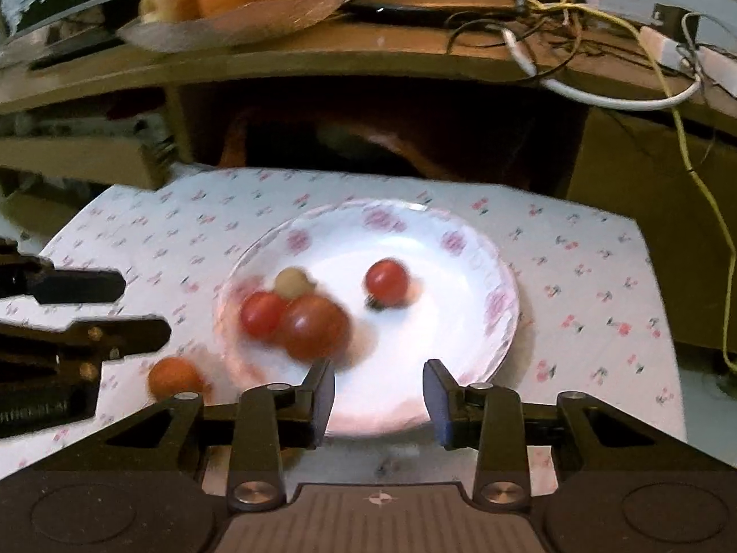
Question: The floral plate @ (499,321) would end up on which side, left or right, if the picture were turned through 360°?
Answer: right

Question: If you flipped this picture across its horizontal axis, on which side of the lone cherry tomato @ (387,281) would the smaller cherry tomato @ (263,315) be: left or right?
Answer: left

